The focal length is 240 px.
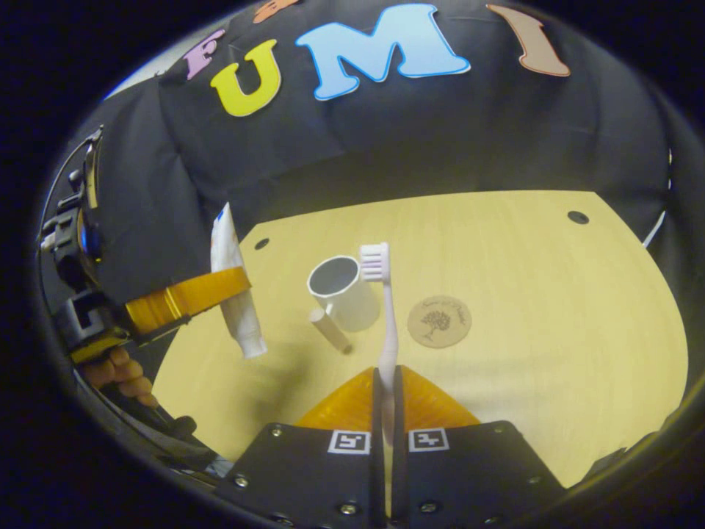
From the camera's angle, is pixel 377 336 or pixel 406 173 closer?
pixel 377 336

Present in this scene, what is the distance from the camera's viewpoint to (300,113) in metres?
0.490

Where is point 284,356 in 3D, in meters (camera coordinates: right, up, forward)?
(-0.118, -0.171, 0.354)

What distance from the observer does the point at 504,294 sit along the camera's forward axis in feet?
0.993

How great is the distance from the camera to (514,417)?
0.165 metres

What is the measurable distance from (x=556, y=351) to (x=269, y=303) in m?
0.516

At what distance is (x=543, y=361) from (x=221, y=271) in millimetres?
378

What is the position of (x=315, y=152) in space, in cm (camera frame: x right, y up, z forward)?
(-11.1, 34.5, 57.5)

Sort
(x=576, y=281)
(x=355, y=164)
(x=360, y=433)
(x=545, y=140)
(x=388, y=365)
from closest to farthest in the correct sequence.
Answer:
(x=360, y=433), (x=388, y=365), (x=576, y=281), (x=545, y=140), (x=355, y=164)

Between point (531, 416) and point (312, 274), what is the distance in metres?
0.364

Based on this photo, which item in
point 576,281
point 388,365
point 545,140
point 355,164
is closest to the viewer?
point 388,365

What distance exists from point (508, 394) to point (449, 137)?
574 millimetres

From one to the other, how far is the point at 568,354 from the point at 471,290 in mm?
194

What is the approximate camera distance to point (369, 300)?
33.7cm

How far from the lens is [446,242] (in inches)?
17.48

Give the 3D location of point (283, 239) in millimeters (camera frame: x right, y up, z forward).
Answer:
(-206, 83, 681)

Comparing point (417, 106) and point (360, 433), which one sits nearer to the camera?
point (360, 433)

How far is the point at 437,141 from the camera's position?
46.0 centimetres

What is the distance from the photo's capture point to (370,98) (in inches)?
16.43

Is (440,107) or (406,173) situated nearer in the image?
(440,107)

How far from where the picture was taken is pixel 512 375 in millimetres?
208

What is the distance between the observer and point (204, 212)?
32.61 inches

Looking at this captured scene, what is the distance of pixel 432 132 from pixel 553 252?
0.398m
